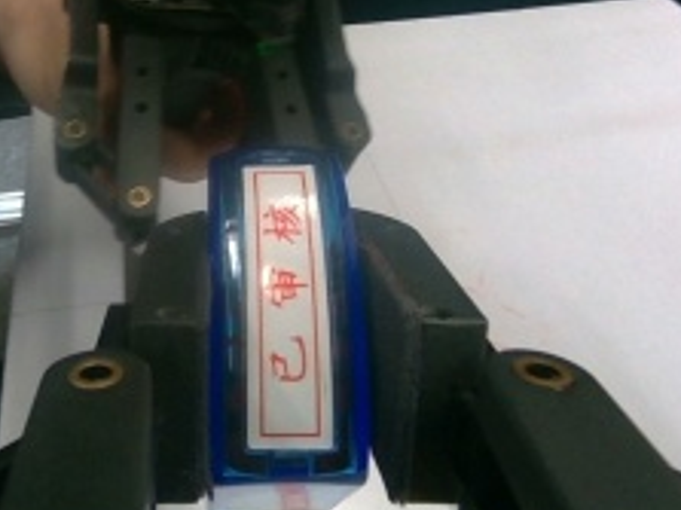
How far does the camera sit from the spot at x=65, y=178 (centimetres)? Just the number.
15.1

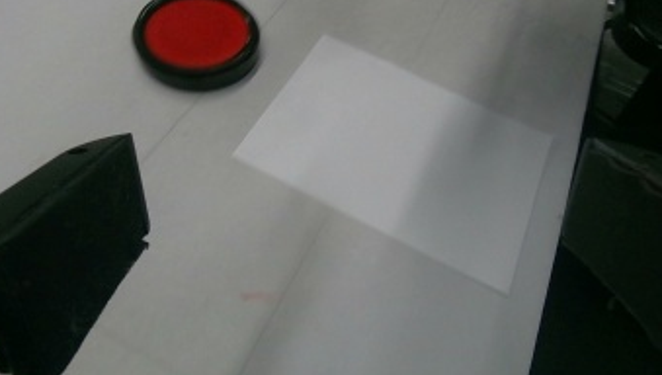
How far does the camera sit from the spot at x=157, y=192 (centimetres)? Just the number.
19.8

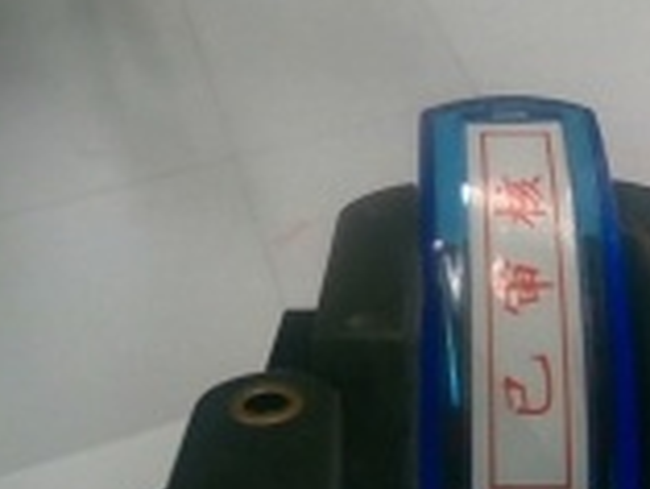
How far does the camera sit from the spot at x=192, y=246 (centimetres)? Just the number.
29.7

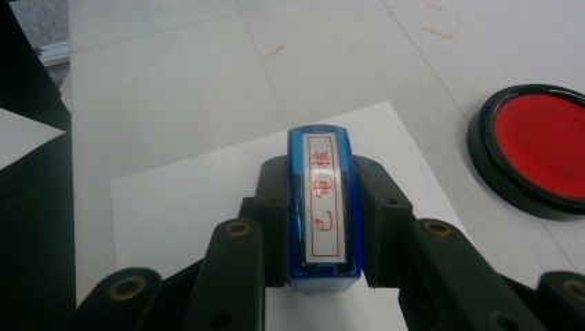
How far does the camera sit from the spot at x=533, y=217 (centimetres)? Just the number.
13.6

